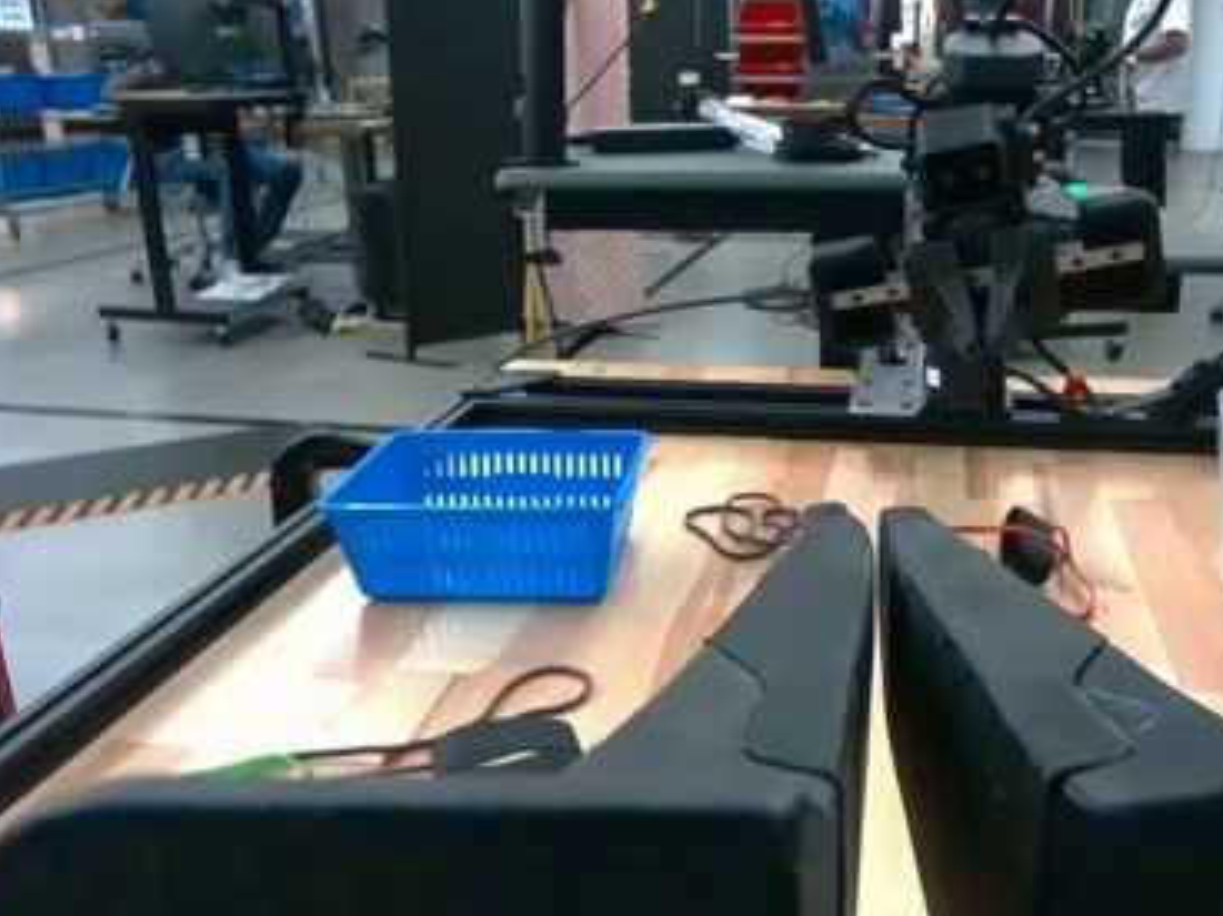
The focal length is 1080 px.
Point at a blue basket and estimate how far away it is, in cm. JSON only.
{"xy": [481, 514], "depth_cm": 52.6}
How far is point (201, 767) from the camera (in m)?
0.421
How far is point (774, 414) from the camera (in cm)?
78.3
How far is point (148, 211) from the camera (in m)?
4.139
